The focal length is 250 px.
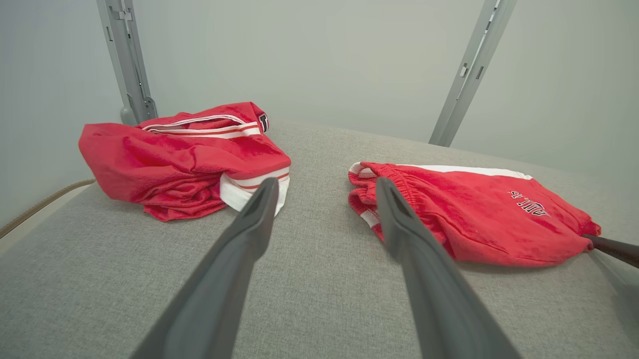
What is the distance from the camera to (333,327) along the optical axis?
0.624 feet

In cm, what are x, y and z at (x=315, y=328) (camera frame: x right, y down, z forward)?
(-0.4, 12.3, 18.8)

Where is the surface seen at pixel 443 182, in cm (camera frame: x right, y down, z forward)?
(14.2, 1.2, 28.0)

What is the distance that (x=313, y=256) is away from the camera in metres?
0.234

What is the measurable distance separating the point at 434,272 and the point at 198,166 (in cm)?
24.4

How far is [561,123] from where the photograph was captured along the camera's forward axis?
0.723 meters

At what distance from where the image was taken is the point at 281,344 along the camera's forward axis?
178 mm

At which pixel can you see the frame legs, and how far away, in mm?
(128, 60), 708 mm

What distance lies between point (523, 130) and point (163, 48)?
3.808ft

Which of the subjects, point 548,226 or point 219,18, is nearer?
point 548,226

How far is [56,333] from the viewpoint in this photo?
0.536 ft

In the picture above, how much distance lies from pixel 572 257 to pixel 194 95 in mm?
977

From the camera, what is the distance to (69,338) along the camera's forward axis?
16.3 cm

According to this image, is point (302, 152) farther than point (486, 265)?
Yes

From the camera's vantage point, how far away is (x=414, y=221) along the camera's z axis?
0.080 m

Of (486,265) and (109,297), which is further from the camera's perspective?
(486,265)

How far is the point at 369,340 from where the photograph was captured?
186 millimetres

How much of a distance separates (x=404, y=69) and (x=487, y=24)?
232mm
